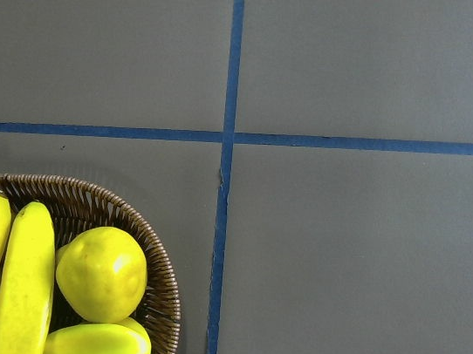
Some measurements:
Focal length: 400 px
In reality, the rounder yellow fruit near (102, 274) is 6.6 centimeters wide.
